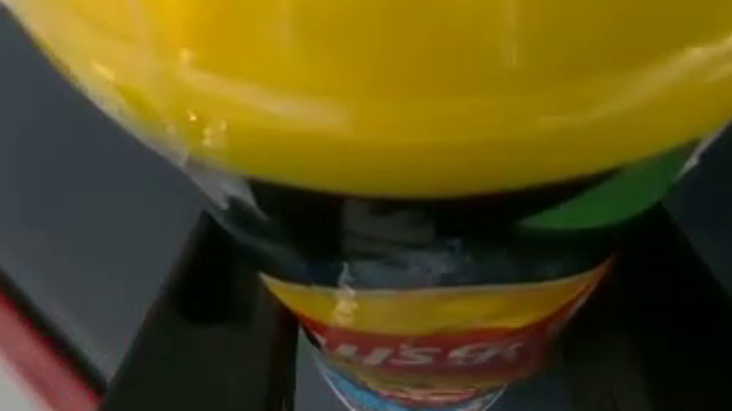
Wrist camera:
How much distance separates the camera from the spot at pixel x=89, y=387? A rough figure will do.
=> 289 mm.
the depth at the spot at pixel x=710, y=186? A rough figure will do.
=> 316 mm.
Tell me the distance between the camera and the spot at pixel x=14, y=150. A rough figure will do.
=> 346 mm.
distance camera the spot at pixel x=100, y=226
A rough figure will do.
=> 320 mm.
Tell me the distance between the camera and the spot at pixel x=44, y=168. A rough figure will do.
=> 340 mm.
